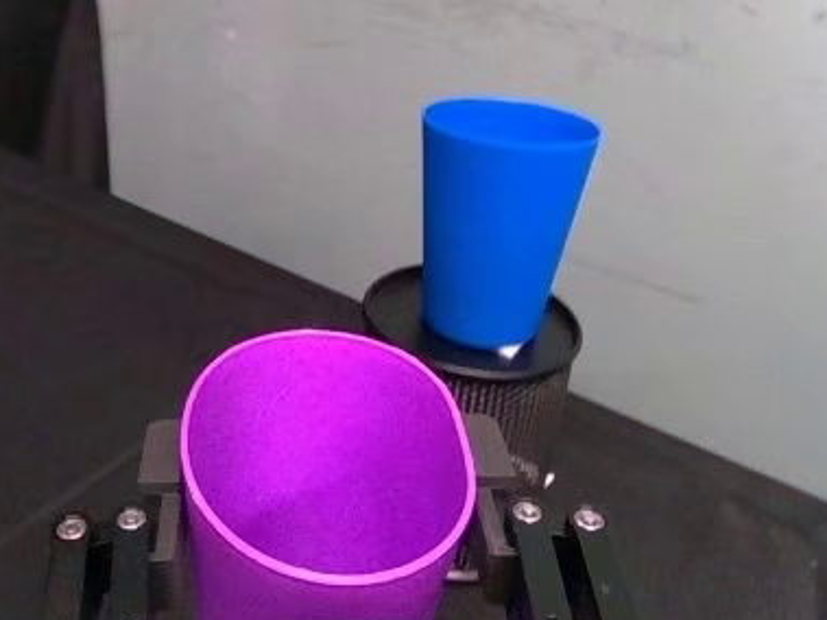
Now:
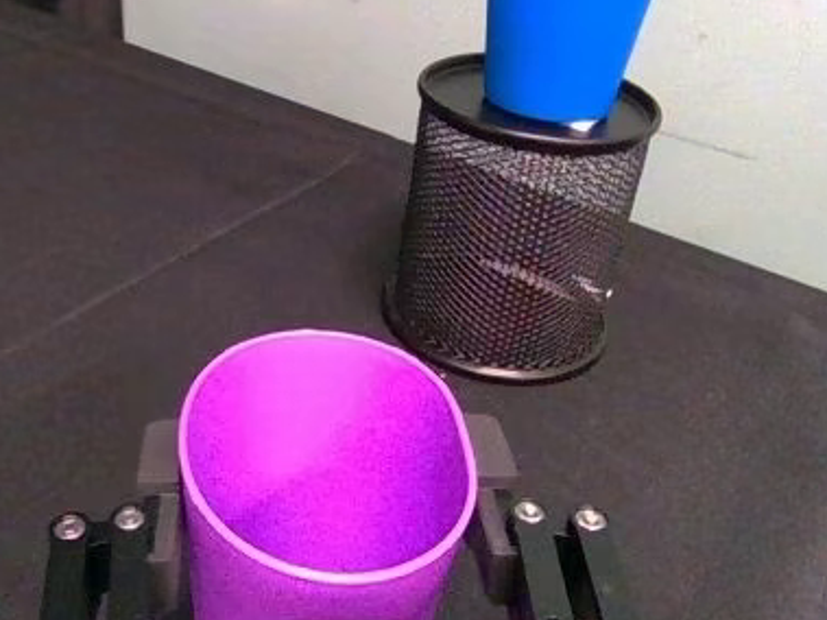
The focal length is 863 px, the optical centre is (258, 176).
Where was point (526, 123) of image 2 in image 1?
[459, 350]
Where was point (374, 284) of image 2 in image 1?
hidden
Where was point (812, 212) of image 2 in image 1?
[764, 356]
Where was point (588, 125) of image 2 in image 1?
[515, 350]
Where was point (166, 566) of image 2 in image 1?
on the gripper
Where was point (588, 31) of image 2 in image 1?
[510, 274]
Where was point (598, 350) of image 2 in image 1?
hidden
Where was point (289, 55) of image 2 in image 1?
[267, 185]
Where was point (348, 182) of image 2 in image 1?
hidden
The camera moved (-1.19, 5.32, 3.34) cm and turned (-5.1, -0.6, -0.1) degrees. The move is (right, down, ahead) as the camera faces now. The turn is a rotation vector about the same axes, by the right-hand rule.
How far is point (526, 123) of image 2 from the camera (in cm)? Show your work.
Match in image 1: (459, 350)
Lens distortion: small
With the camera's turn undone = (459, 350) rotated by (5.1, 0.6, 0.1) degrees = (465, 272)
Disparity in y = 272 − 123 = 149 px
Pixels from centre = 272 − 176 = 96 px
Depth = (focal length × move down − pixels from centre × move ahead) / disparity = (863 × 5.32 − 96 × 3.34) / 149 = (4591.16 − 320.64) / 149 = 4270.52 / 149 = 28.7 cm
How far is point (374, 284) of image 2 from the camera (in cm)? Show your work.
Match in image 1: hidden, so can't triangulate
Depth ≈ 36.9 cm
